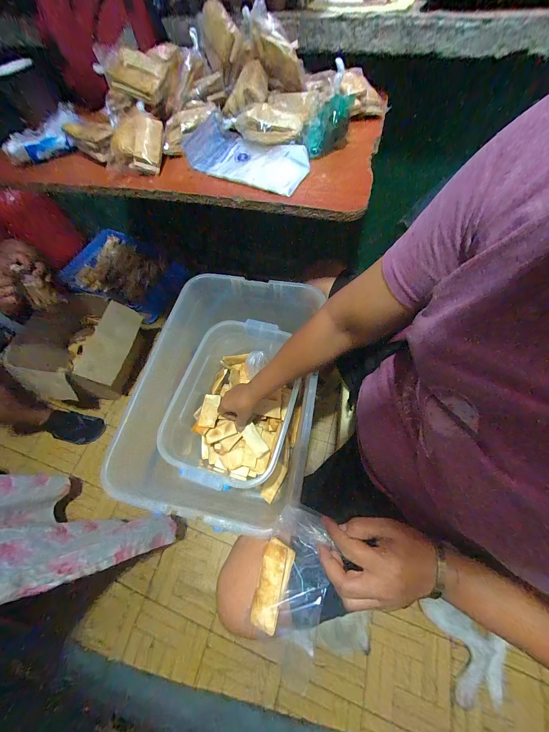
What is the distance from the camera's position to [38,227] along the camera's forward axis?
1.190 m

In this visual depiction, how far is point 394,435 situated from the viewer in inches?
12.45

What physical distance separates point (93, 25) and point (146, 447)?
2.423 ft

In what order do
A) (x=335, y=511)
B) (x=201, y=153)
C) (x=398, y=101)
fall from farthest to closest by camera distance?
(x=398, y=101) → (x=201, y=153) → (x=335, y=511)

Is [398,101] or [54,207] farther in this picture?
[54,207]

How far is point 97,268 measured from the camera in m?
1.157

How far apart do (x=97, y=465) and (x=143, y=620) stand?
0.509 meters

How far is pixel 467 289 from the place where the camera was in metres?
0.198

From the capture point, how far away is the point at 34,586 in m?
0.352

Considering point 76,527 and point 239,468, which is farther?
point 76,527

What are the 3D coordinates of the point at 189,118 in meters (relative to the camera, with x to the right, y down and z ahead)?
(-0.149, -0.434, 0.429)

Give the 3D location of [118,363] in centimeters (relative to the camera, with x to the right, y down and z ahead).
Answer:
(-57.4, -1.0, 89.7)

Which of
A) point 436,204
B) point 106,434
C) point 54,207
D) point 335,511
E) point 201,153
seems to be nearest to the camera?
point 436,204

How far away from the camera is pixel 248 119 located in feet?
1.320

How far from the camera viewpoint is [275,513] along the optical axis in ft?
1.813

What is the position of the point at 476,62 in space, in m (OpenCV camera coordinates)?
(0.364, -0.548, 0.441)

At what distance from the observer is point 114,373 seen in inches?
34.94

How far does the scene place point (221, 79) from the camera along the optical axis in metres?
0.418

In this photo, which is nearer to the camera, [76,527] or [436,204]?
[436,204]

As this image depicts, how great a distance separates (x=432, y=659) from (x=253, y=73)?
138.7 centimetres

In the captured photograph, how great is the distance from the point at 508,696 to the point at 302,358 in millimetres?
1045

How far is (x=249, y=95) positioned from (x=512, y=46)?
1.539 ft

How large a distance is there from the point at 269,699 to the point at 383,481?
30.86 inches
